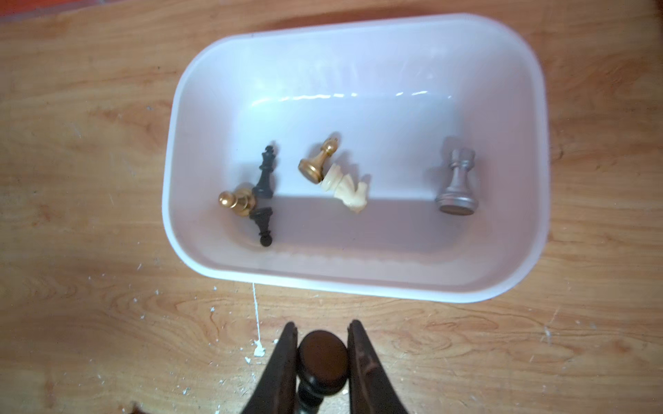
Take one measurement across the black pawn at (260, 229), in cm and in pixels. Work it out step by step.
Actual size ≈ 3.0 cm
Opposite edges: (260, 208), (260, 243)
Apparent size = 243 − 208 = 35 px
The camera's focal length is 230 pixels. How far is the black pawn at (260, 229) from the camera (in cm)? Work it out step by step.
Depth = focal length × actual size ÷ apparent size = 230 × 3.0 ÷ 35 = 19.7 cm
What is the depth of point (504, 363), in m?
0.180
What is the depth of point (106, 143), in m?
0.269
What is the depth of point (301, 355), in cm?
8.2
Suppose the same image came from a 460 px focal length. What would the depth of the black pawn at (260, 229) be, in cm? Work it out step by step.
Depth = focal length × actual size ÷ apparent size = 460 × 3.0 ÷ 35 = 39.4 cm
